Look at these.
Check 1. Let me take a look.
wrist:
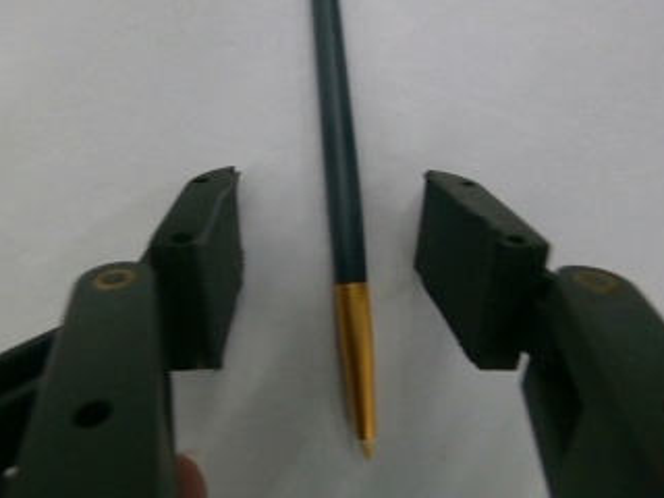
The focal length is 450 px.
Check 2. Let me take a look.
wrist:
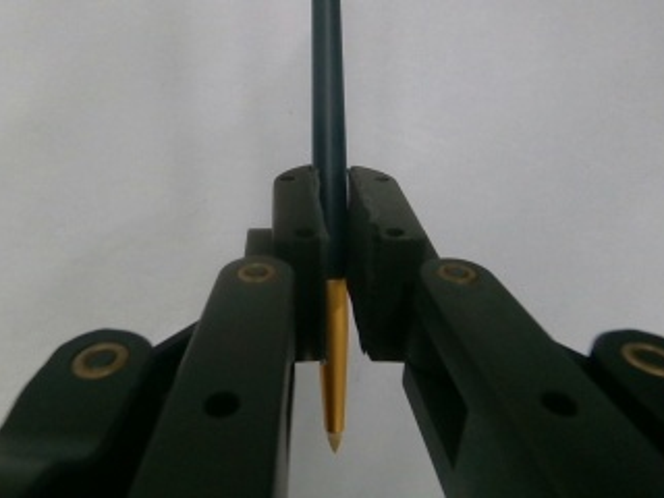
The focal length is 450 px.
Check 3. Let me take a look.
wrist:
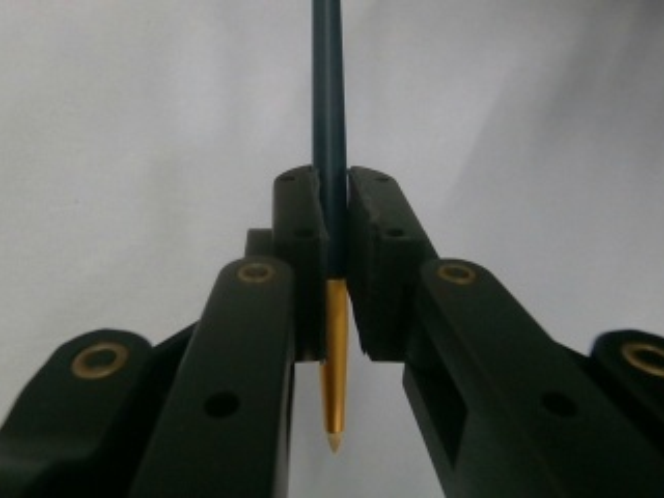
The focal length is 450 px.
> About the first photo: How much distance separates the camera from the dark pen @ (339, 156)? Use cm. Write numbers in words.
Eleven centimetres
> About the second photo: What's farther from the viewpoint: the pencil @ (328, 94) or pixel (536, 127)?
Pixel (536, 127)
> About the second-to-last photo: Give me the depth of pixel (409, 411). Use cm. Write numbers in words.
Fifteen centimetres
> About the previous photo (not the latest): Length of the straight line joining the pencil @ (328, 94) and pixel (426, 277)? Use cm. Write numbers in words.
Four centimetres
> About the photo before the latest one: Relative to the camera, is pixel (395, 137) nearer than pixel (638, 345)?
No
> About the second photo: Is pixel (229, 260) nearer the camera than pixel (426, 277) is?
No
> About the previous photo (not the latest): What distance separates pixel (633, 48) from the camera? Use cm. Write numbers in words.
Eighteen centimetres
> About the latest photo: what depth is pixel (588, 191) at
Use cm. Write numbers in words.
Nineteen centimetres
